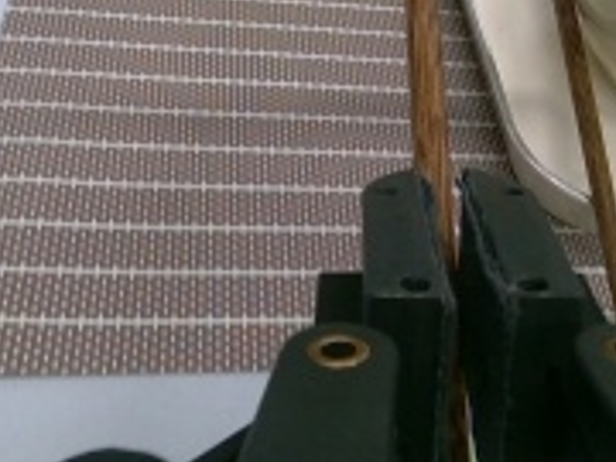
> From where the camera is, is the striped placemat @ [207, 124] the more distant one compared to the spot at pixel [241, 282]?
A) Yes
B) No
A)
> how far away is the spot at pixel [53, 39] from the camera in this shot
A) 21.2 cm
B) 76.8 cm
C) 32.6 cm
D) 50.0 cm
A)
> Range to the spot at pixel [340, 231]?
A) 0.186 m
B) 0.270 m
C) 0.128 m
A)
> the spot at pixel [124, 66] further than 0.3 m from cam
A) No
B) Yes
A)
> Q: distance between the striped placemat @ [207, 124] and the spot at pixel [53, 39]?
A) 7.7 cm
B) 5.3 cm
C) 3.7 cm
B)
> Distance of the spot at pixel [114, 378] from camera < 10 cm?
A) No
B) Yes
A)
